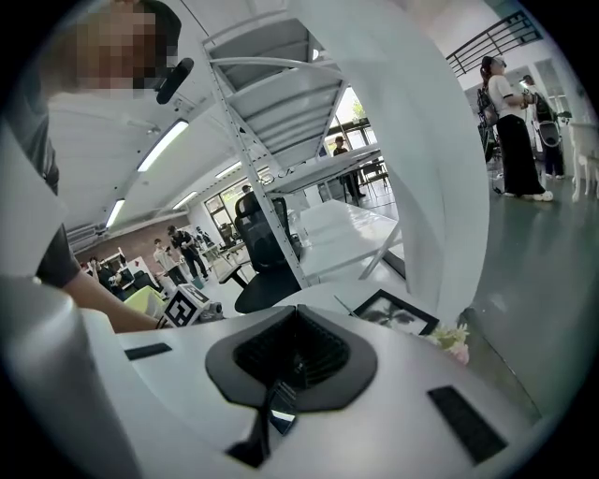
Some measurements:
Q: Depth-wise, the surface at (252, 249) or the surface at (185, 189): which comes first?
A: The surface at (252, 249).
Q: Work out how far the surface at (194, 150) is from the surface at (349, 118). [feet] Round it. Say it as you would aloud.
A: Sixteen feet.
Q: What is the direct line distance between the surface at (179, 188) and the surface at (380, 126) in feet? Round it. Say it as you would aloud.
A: Seventeen feet.
